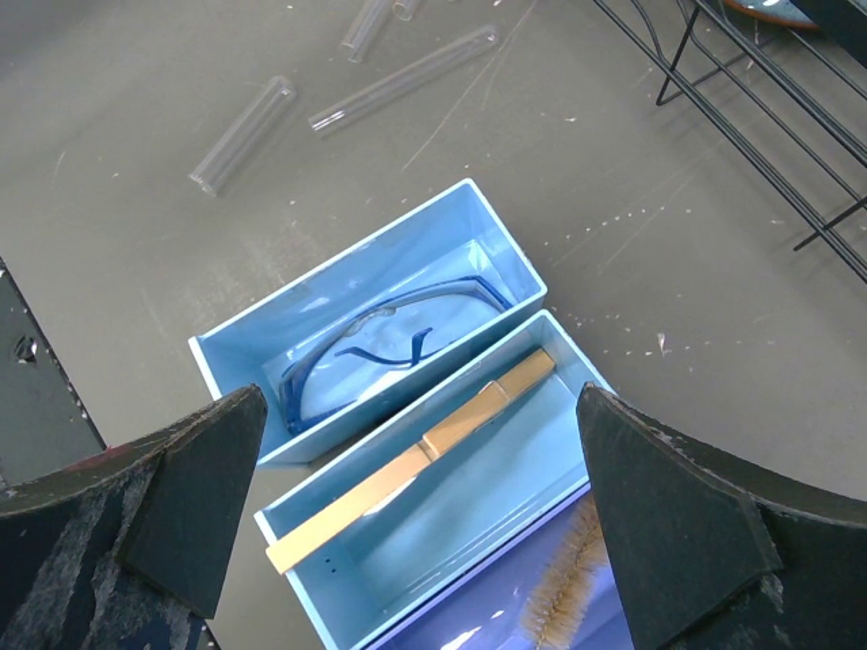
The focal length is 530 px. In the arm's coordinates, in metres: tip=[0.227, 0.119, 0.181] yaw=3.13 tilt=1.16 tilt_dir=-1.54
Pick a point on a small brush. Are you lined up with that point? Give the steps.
Small brush: pixel (558, 601)
Where the gripper would land if lowered vertically: (446, 437)
Error right in the image ≈ 0.052 m
Error up in the image ≈ -0.074 m
Image right, in the arm's axes = (cos(yaw), sin(yaw)) = (cos(3.13), sin(3.13)) = (-1.000, 0.012)
Image up, in the arm's axes = (-sin(yaw), cos(yaw)) = (-0.012, -1.000)
Move = error right × image right + error up × image up = 0.052 × (-1.000, 0.012) + (-0.074) × (-0.012, -1.000) = (-0.051, 0.075) m
Goal = tip + move = (0.227, 0.119) + (-0.051, 0.075) = (0.176, 0.194) m
Length of the move = √((-0.051)² + 0.075²) = 0.091 m
Lined up (within 0.02 m)? 0.091 ≥ 0.02, so no
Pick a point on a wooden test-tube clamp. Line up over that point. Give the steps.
Wooden test-tube clamp: pixel (335, 517)
Where the gripper would land if lowered vertically: (446, 437)
Error right in the image ≈ -0.050 m
Error up in the image ≈ -0.038 m
Image right, in the arm's axes = (cos(yaw), sin(yaw)) = (cos(3.13), sin(3.13)) = (-1.000, 0.012)
Image up, in the arm's axes = (-sin(yaw), cos(yaw)) = (-0.012, -1.000)
Move = error right × image right + error up × image up = -0.050 × (-1.000, 0.012) + (-0.038) × (-0.012, -1.000) = (0.050, 0.037) m
Goal = tip + move = (0.227, 0.119) + (0.050, 0.037) = (0.277, 0.156) m
Length of the move = √(0.050² + 0.037²) = 0.062 m
Lined up already (within 0.02 m)? 0.062 ≥ 0.02, so no
